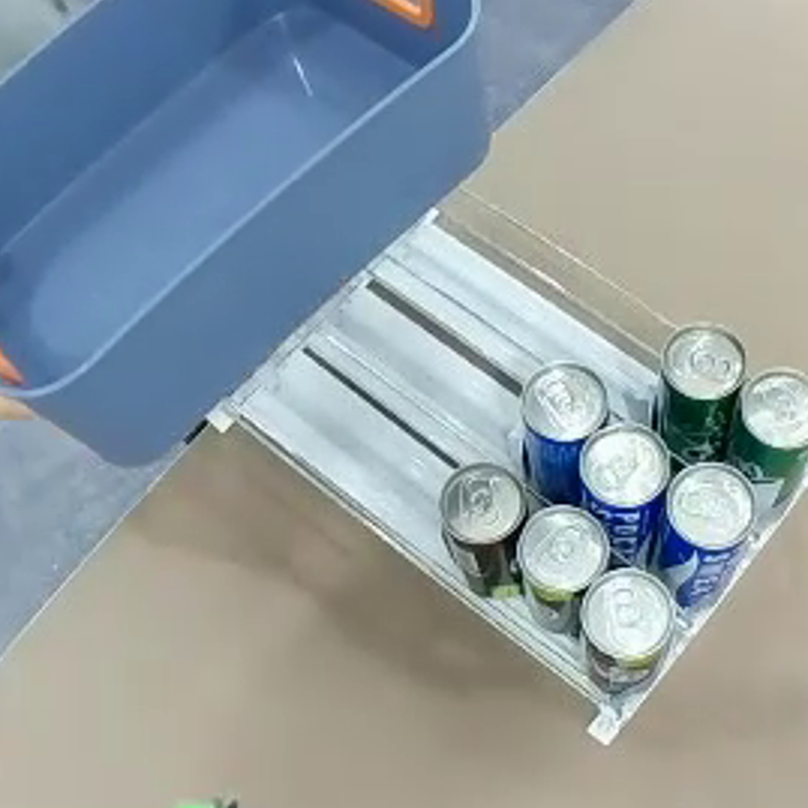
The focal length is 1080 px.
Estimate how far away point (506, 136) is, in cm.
87.2
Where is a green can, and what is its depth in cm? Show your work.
Pixel: (701, 364)
Endpoints: (658, 389), (736, 397)
Span in pixels = sqrt((736 - 658)^2 + (397 - 389)^2) = 78 px
Actual span: about 4.6 cm
Depth = focal length * actual span / span in pixels = 1080 * 4.6 / 78 = 63.7 cm
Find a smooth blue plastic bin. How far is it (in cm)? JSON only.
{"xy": [226, 136], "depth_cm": 63.6}
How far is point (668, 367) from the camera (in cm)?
63.1
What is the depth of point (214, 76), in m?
0.653
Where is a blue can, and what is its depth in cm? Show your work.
Pixel: (707, 506)
Endpoints: (665, 532), (746, 542)
Span in pixels = sqrt((746 - 665)^2 + (542 - 532)^2) = 82 px
Actual span: about 4.5 cm
Depth = focal length * actual span / span in pixels = 1080 * 4.5 / 82 = 59.3 cm
